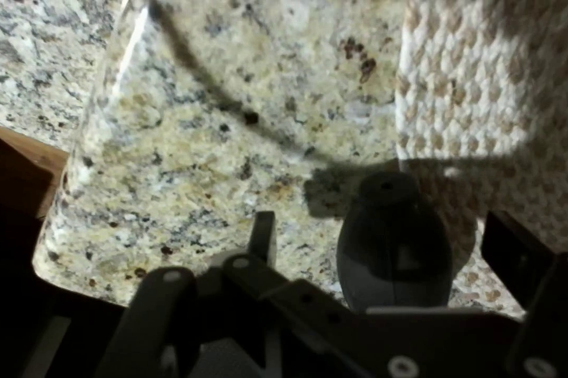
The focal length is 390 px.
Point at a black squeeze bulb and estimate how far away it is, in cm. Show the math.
Pixel: (392, 262)
Opposite edges: (337, 242), (447, 238)
Size in pixels = sqrt((447 - 337)^2 + (242 - 238)^2) = 110 px
Real size ≈ 4.6 cm
Depth = focal length * real size / size in pixels = 390 * 4.6 / 110 = 16.3 cm
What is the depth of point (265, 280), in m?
0.106
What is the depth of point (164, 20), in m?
0.139
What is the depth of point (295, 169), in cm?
17.8
